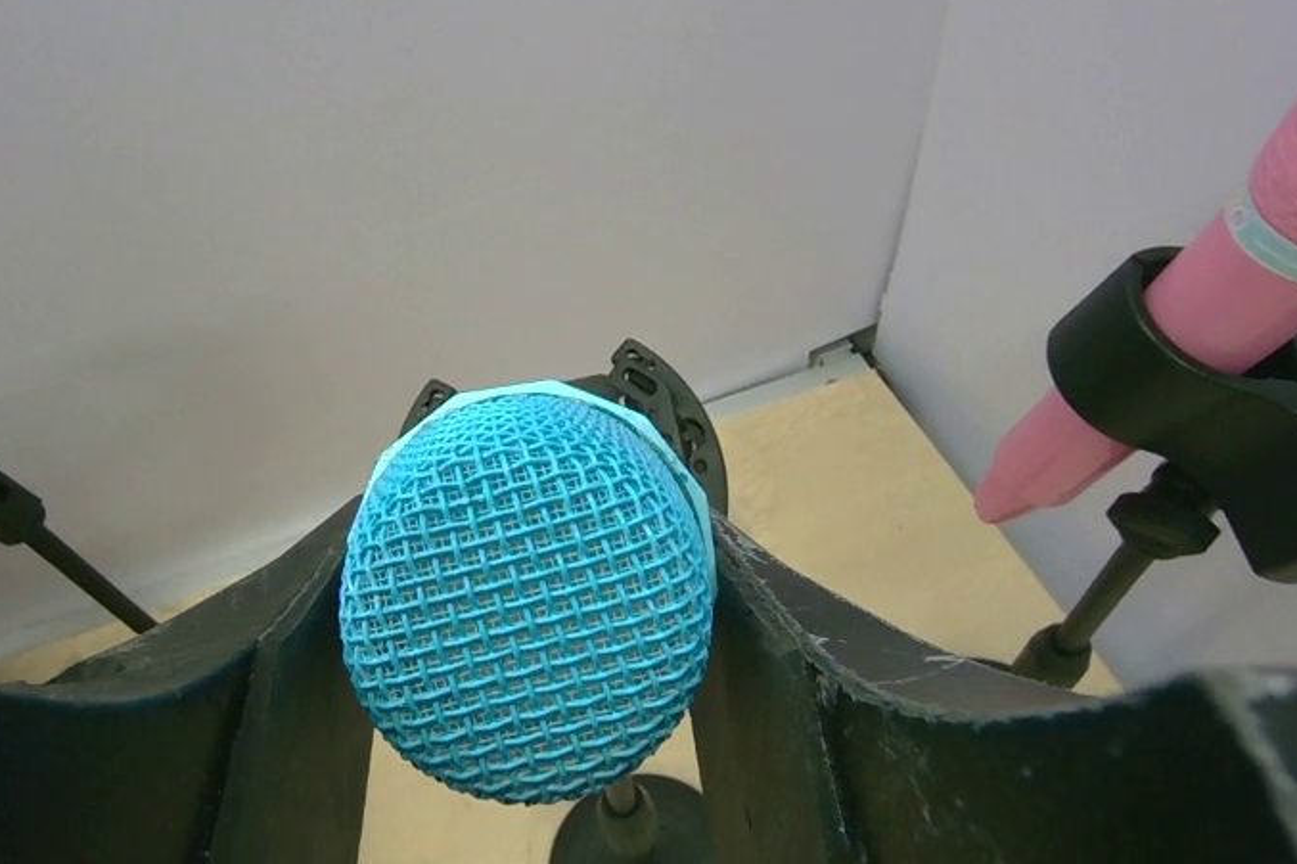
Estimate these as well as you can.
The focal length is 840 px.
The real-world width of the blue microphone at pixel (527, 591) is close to 4.4 cm.
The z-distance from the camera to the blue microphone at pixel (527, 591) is 9.6 cm.
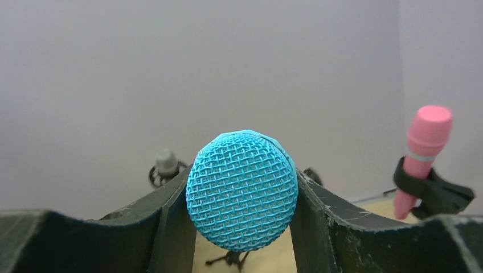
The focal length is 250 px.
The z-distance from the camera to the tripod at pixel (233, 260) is 68.4 cm.
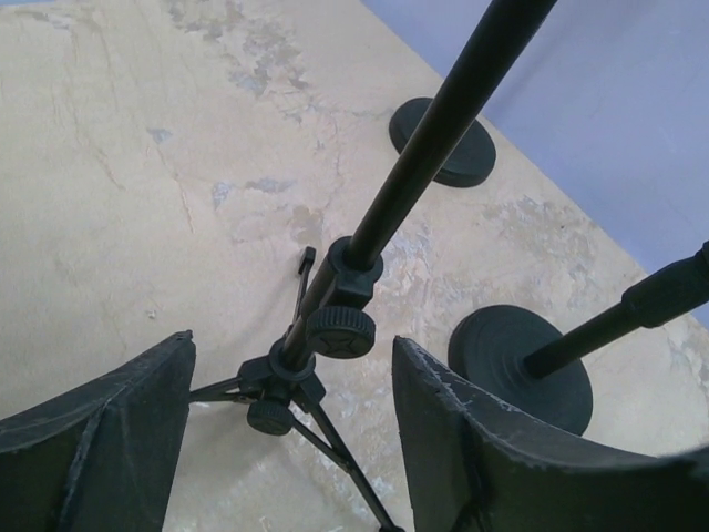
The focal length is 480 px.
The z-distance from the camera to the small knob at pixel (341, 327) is 14.4 cm.
